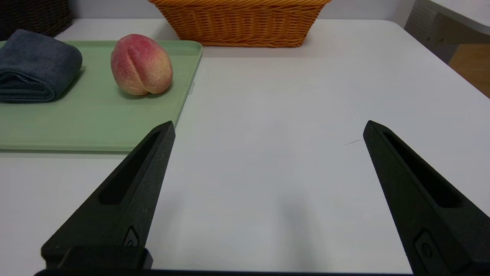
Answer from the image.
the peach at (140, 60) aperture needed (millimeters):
70
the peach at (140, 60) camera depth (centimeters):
29
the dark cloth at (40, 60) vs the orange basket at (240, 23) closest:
dark cloth
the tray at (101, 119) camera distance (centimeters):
30
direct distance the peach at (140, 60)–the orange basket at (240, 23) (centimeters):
20
